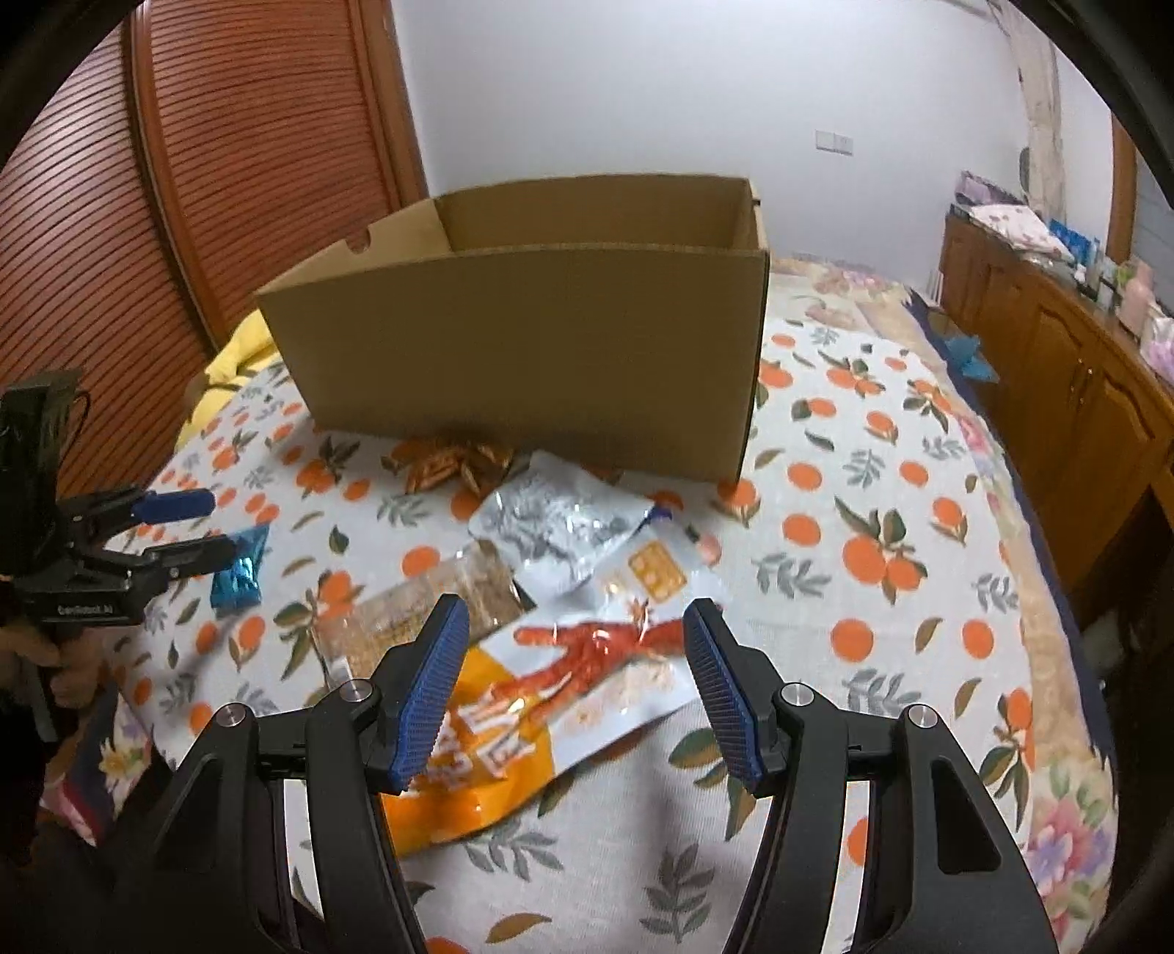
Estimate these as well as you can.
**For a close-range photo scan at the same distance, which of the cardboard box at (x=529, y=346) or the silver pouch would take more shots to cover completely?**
the cardboard box

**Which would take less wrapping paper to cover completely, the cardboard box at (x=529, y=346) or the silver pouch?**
the silver pouch

